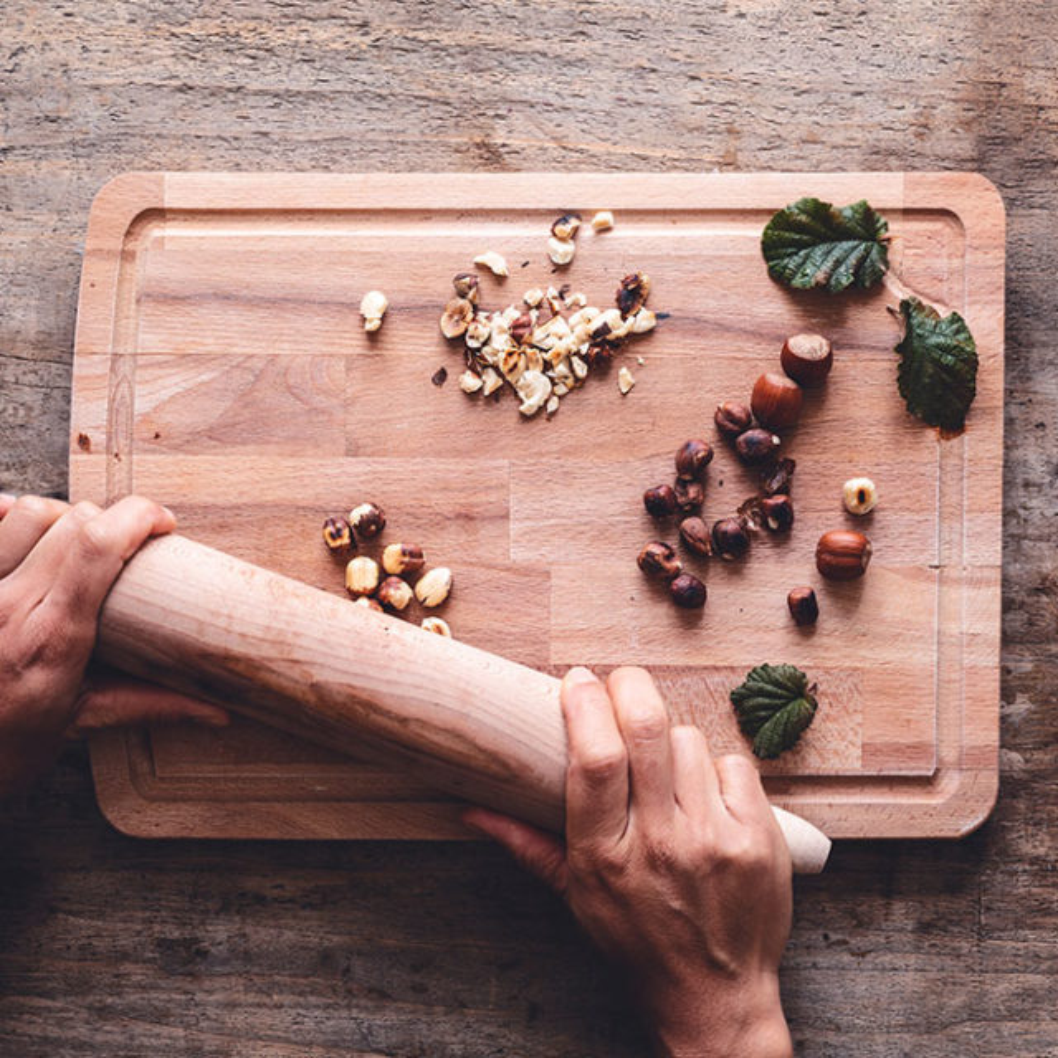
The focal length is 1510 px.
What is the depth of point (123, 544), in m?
0.545
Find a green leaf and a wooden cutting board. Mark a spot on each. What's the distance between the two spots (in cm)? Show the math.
Green leaf: at (936, 366), depth: about 57.6 cm
Wooden cutting board: at (552, 498), depth: about 58.6 cm
Difference across the image: about 15.4 cm
Depth difference = 58.6 - 57.6 = 1.0 cm
Straight-line distance = sqrt(difference across the image^2 + depth difference^2) = sqrt(15.4^2 + 1.0^2) = 15.4 cm
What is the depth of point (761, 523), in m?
0.585
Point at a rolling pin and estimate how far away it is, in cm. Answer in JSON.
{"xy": [354, 680], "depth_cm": 53.7}
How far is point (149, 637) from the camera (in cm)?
54.3
